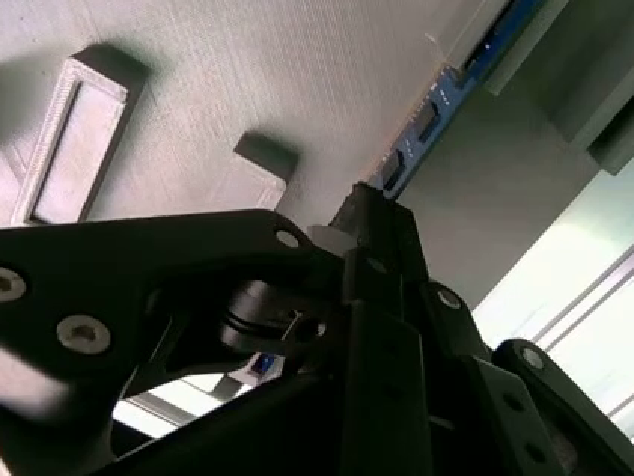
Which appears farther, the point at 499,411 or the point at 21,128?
the point at 21,128

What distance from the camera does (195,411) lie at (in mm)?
232

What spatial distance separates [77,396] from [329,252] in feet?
0.219

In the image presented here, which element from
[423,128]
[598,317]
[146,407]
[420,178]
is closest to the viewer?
[423,128]

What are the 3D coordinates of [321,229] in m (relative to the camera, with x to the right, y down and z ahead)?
(0.001, -0.002, 0.136)

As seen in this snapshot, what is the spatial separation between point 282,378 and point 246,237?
3.0 centimetres

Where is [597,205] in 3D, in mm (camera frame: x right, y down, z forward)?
(83, -10, 175)

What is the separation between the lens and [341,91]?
162 millimetres

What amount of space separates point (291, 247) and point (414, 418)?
44mm

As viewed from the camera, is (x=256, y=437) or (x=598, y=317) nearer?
(x=256, y=437)

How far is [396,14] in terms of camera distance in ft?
0.496

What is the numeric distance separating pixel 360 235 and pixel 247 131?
0.180ft

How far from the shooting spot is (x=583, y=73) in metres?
0.152

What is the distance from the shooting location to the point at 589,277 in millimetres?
187

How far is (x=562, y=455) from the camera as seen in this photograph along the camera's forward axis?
10.5 cm

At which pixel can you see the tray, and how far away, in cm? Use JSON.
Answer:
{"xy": [229, 18], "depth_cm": 15.6}

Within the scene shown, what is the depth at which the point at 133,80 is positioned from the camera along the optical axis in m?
0.162

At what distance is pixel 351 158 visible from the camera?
0.559ft
